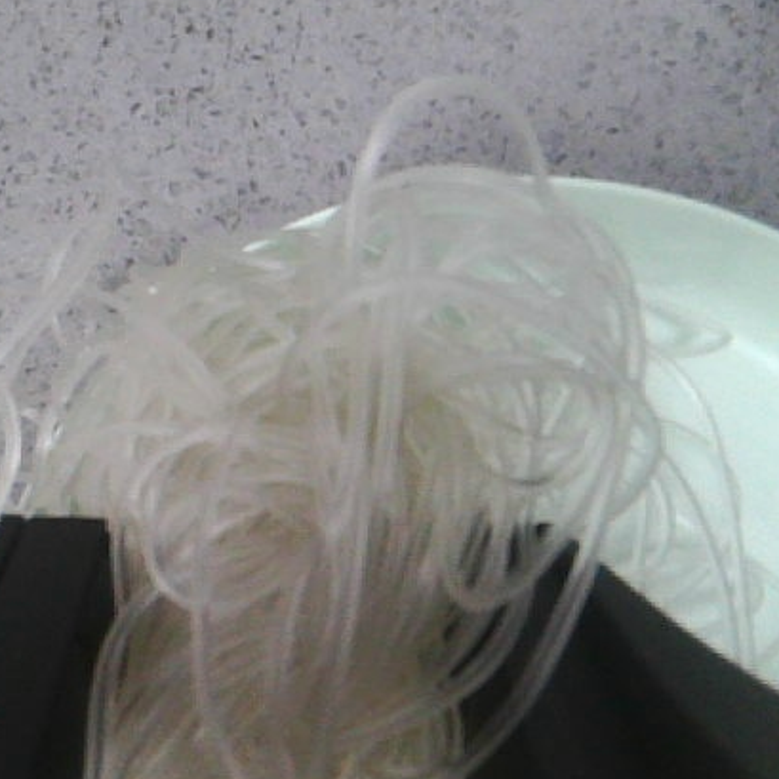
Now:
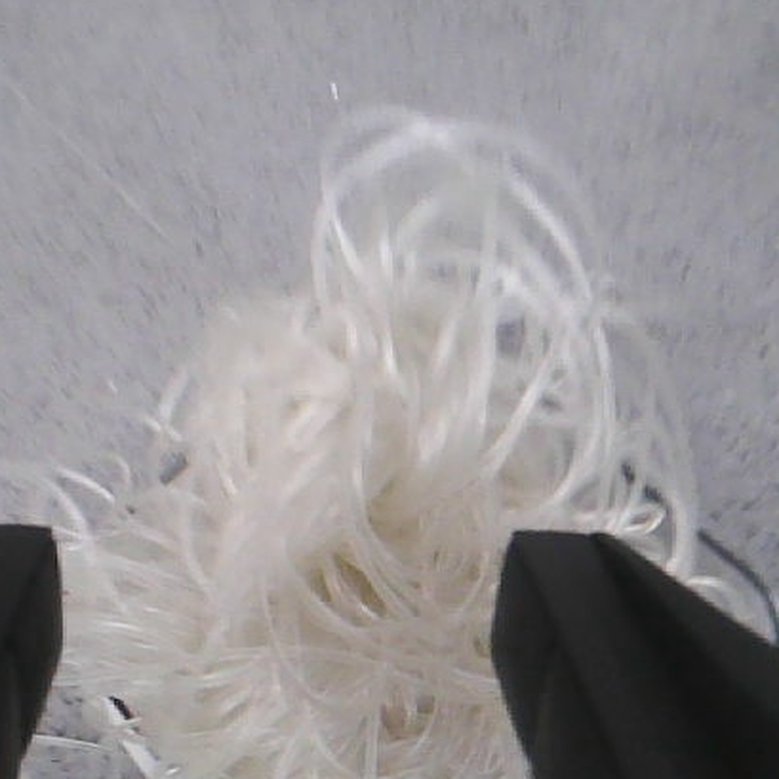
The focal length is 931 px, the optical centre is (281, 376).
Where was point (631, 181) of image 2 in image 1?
out of view
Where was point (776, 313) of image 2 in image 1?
out of view
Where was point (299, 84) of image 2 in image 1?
out of view
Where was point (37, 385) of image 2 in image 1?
out of view
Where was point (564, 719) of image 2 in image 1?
on the gripper
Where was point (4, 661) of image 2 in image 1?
on the gripper
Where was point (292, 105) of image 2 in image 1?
out of view
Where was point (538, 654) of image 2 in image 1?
on the gripper
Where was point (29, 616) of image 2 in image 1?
on the gripper
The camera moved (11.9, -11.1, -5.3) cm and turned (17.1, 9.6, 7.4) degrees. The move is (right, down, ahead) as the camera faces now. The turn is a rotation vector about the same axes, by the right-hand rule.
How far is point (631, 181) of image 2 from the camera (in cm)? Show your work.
Same point in image 1: out of view, so can't triangulate
Depth by eye ≈ 33.2 cm
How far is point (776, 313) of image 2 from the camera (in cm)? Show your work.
Same point in image 1: out of view, so can't triangulate
Depth by eye ≈ 29.8 cm
